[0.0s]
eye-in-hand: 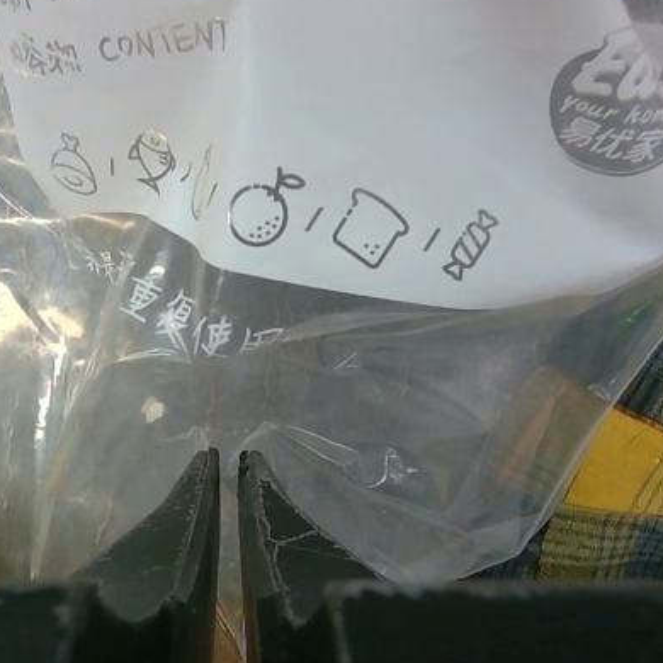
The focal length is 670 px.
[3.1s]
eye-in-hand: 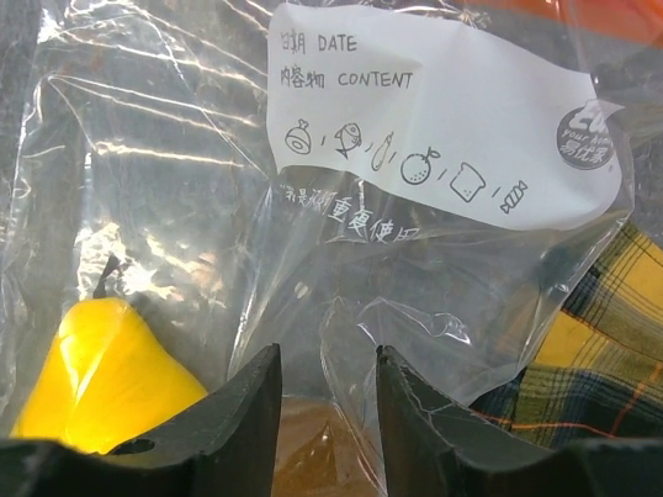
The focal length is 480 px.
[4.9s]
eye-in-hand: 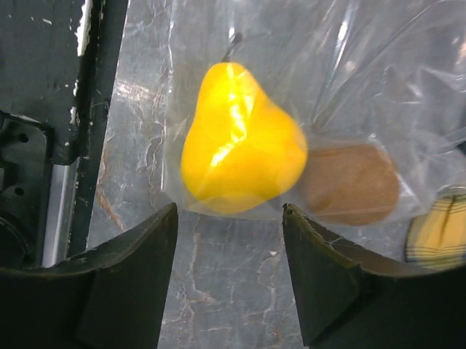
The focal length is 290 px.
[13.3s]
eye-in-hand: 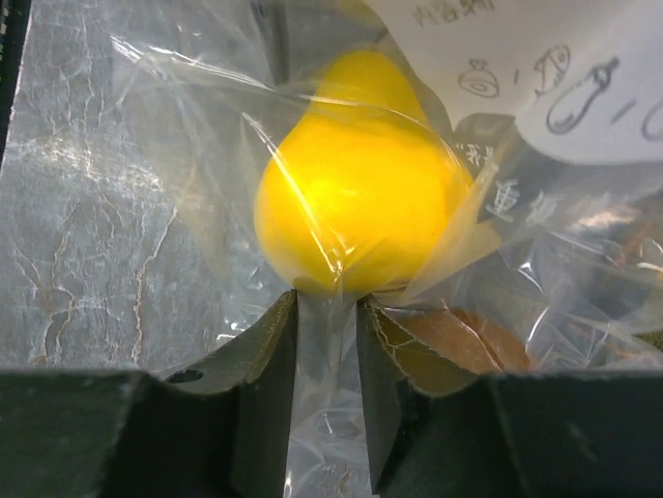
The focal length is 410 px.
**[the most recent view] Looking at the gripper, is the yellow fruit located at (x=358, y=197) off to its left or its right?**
right

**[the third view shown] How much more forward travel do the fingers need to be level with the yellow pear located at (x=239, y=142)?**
approx. 2.3 cm

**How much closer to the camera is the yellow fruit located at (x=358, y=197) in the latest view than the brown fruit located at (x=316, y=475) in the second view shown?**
6.9 cm

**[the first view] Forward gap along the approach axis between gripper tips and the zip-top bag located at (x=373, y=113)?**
approx. 0.6 cm

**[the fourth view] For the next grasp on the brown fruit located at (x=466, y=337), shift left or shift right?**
right

